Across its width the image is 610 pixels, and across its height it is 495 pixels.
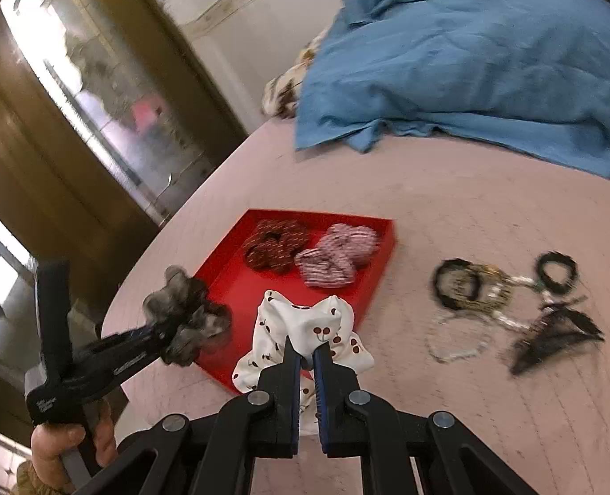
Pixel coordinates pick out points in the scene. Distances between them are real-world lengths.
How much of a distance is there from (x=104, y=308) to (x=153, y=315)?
0.860 meters

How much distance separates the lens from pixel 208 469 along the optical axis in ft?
0.137

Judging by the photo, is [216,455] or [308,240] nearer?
[216,455]

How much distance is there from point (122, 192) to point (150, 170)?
14.2cm

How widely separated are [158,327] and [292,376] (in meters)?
0.187

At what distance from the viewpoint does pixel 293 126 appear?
70.2 cm

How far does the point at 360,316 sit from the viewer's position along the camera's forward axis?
25.7cm

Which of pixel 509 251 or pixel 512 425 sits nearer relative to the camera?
pixel 512 425

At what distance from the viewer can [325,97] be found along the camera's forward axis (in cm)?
55.5

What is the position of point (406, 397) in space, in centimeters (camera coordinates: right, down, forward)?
(8.7, 12.5, 19.4)

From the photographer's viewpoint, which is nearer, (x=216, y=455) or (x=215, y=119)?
(x=216, y=455)

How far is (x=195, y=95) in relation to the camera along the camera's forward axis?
0.971m

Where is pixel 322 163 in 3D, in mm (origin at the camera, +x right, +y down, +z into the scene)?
(34, -167, 519)

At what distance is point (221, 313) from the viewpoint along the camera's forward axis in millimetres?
261

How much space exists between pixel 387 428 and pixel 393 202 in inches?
13.60

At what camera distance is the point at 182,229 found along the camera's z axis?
1.937 feet

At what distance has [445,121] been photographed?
43.8 cm

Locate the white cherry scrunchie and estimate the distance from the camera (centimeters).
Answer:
[307,326], 10.7 centimeters
